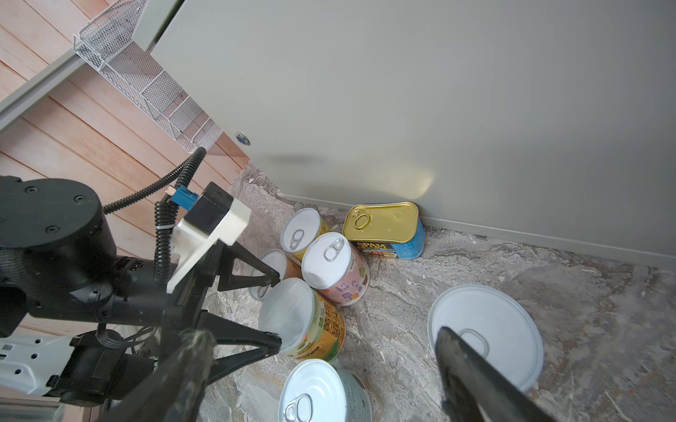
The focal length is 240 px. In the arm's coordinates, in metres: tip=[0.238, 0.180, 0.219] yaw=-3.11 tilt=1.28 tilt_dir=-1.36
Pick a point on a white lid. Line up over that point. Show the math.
White lid: pixel (475, 309)
Going straight down, the gripper lands at: (434, 400)
Gap right in the image ≈ 0.062 m
Gap up in the image ≈ 0.047 m
Image right, in the arm's axes = (cos(yaw), sin(yaw)) = (cos(-3.11), sin(-3.11)) = (-1.000, -0.032)
Image up, in the arm's axes = (-sin(yaw), cos(yaw)) = (0.032, -1.000)
Move = gap right × image right + gap up × image up = 0.062 × (-1.000, -0.032) + 0.047 × (0.032, -1.000) = (-0.060, -0.049) m
Target = tip + move = (0.238, 0.180) + (-0.060, -0.049) = (0.178, 0.131) m
Length of the move = √((-0.060)² + (-0.049)²) = 0.077 m
Lined up before moving (within 0.02 m)? 0.077 ≥ 0.02, so no
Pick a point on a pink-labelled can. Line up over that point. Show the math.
Pink-labelled can: pixel (334, 267)
Going straight down, the gripper lands at: (434, 400)
Gap right in the image ≈ -0.067 m
Gap up in the image ≈ 0.124 m
Image right, in the arm's axes = (cos(yaw), sin(yaw)) = (cos(-3.11), sin(-3.11)) = (-1.000, -0.032)
Image up, in the arm's axes = (-sin(yaw), cos(yaw)) = (0.032, -1.000)
Move = gap right × image right + gap up × image up = -0.067 × (-1.000, -0.032) + 0.124 × (0.032, -1.000) = (0.071, -0.122) m
Target = tip + move = (0.238, 0.180) + (0.071, -0.122) = (0.309, 0.058) m
Length of the move = √(0.071² + (-0.122)²) = 0.141 m
Lined up before moving (within 0.02 m)? 0.141 ≥ 0.02, so no
